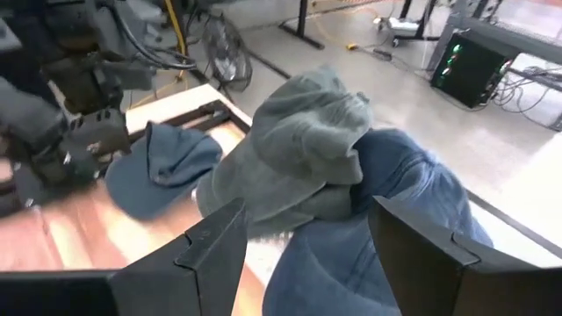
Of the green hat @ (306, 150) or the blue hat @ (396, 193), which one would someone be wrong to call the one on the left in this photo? the blue hat
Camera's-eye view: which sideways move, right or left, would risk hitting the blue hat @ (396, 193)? right
